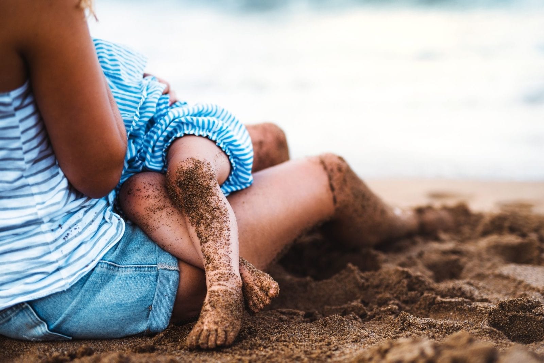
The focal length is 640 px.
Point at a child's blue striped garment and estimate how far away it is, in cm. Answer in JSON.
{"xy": [167, 119], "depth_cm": 100.4}
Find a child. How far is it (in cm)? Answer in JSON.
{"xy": [187, 189], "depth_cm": 91.8}
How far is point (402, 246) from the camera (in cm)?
138.4
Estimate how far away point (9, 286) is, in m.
0.848
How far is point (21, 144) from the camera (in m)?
0.798
